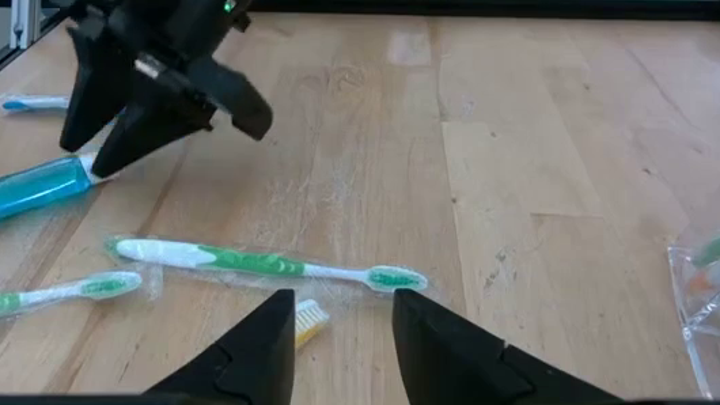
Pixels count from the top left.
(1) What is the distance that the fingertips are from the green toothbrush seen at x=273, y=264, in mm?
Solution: Estimated at 136 millimetres.
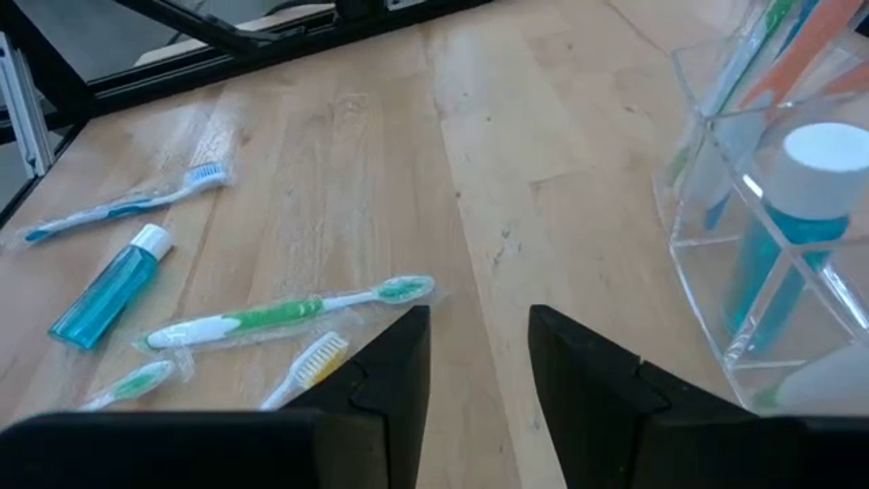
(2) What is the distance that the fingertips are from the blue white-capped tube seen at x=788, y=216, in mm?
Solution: Estimated at 113 millimetres.
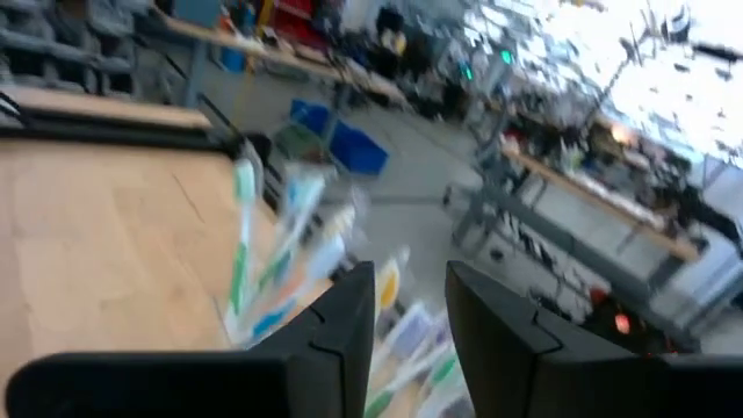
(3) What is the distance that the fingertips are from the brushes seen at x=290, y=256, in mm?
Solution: Estimated at 197 millimetres.
